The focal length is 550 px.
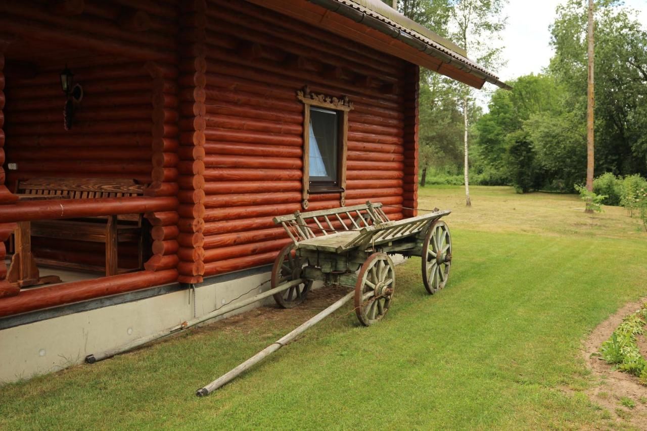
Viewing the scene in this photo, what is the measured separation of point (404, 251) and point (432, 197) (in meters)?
24.4

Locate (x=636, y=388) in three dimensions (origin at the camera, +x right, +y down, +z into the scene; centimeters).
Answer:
(279, 154, 492)

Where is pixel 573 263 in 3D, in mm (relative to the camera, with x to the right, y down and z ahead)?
(5114, 982, 11289)

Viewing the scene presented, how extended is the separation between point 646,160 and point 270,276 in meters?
29.4

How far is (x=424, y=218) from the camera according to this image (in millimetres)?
7594

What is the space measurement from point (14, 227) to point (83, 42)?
71.6 inches

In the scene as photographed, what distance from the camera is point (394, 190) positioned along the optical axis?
10945 mm

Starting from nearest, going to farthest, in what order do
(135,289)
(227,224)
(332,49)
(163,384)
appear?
(163,384) < (135,289) < (227,224) < (332,49)

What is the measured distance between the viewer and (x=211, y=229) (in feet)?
21.4

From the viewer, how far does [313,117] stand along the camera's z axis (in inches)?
334

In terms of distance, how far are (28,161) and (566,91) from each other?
3569cm

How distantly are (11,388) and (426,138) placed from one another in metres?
38.0

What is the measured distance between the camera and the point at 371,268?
634 centimetres

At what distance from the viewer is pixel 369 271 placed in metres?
6.38

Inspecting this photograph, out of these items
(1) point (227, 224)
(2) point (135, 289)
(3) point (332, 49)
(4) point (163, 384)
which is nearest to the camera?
(4) point (163, 384)

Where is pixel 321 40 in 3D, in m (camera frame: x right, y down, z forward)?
(-0.03, -2.58, 8.11)

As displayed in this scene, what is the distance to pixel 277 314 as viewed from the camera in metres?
7.00

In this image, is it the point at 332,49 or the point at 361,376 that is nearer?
the point at 361,376

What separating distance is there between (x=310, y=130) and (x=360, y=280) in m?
3.16

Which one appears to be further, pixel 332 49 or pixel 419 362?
pixel 332 49

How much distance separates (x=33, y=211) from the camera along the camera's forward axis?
470cm

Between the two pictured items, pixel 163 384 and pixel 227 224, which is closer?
pixel 163 384

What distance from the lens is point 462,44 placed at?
24.3 m
